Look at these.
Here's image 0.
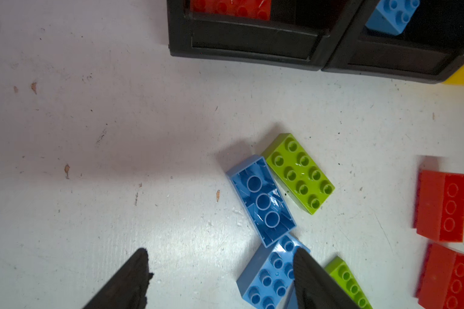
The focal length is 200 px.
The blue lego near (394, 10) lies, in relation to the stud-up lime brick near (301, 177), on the right side of it in the image.
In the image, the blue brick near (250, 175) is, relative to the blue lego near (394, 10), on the left.
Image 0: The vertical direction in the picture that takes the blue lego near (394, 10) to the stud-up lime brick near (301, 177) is down.
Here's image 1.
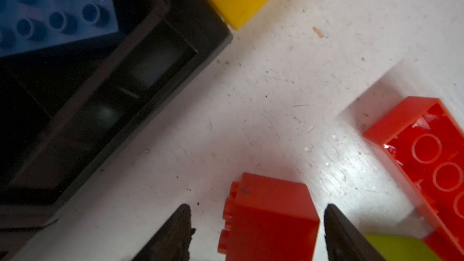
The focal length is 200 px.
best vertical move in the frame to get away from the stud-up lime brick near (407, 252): up
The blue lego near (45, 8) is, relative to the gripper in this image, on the left.
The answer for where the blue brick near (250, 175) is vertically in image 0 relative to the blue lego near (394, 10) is down.
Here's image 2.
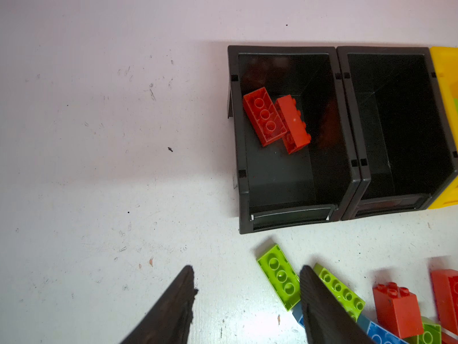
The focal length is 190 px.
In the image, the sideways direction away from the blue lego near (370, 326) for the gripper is left.
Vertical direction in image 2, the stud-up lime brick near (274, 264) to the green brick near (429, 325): down.
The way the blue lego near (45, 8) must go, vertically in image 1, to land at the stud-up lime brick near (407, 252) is down.
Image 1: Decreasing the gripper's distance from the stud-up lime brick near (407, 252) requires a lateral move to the right.
